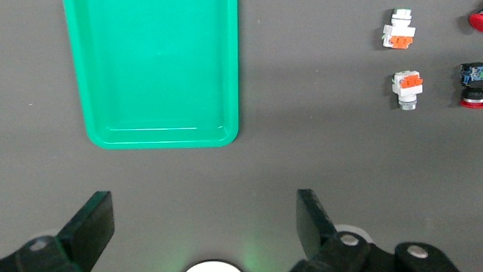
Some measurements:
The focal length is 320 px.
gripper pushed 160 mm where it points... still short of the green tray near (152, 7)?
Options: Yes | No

Yes

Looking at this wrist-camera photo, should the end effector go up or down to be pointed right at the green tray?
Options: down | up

up

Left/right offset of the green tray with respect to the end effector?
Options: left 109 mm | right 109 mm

left 109 mm

